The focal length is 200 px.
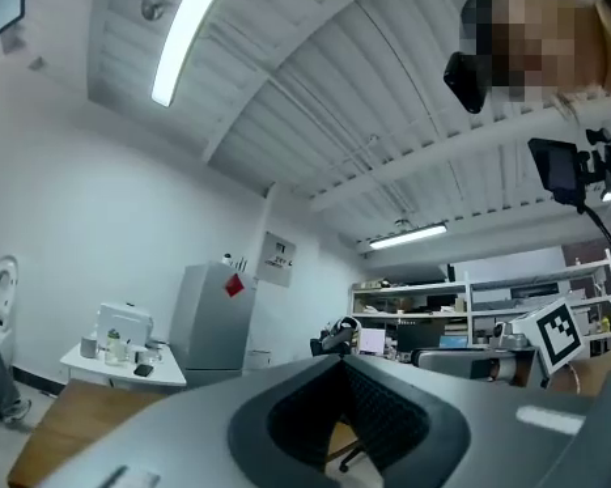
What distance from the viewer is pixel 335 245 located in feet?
11.526

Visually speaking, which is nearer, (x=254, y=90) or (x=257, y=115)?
(x=254, y=90)

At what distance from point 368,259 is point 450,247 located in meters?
1.715

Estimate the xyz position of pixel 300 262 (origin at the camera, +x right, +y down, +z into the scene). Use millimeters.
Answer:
(-75, 249, 2705)

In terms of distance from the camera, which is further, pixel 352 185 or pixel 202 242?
pixel 352 185

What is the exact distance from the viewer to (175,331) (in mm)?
1495

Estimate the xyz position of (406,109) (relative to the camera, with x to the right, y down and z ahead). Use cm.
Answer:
(84.7, -123.2, 144.6)

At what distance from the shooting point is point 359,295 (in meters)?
3.476

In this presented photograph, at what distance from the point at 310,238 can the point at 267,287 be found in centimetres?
101.6

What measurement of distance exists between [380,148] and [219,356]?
2.490 m

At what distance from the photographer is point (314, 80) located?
4.688 feet

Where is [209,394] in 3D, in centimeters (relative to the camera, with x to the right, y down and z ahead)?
(-4.0, 5.8, 6.4)

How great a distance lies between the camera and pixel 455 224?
2.643 metres

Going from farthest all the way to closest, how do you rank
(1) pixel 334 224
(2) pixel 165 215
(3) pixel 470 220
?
(1) pixel 334 224, (3) pixel 470 220, (2) pixel 165 215

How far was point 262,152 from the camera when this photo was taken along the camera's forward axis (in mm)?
2298

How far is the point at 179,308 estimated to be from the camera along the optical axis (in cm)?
159.9

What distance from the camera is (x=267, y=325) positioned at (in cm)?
215.6

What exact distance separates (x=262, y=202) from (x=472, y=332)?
10.957 feet

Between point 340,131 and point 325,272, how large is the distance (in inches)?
82.19

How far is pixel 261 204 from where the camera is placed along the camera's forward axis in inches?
106.63

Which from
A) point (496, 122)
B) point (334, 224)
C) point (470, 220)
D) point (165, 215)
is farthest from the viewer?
point (334, 224)

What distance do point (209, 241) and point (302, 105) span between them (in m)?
1.639

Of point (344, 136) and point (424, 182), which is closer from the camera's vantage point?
point (344, 136)
